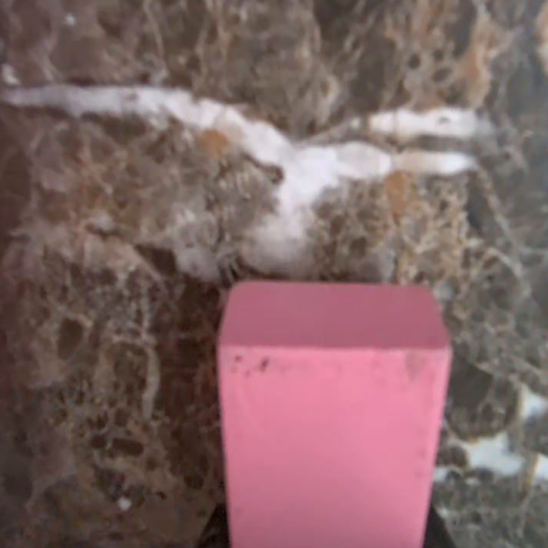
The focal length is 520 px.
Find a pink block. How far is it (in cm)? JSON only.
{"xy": [335, 357], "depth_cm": 6.0}
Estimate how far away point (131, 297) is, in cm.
8.7
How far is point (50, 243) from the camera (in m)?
0.085
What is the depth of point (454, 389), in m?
0.090
